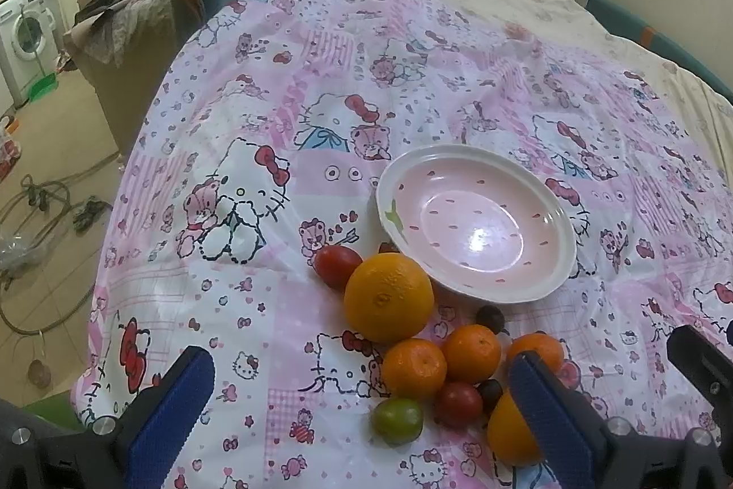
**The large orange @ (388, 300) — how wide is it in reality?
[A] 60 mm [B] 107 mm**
[A] 60 mm

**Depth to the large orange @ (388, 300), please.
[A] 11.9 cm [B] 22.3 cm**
[B] 22.3 cm

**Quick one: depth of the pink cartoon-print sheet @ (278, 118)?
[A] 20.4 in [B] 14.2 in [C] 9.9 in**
[B] 14.2 in

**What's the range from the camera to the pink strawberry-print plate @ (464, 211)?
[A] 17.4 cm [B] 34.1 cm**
[B] 34.1 cm

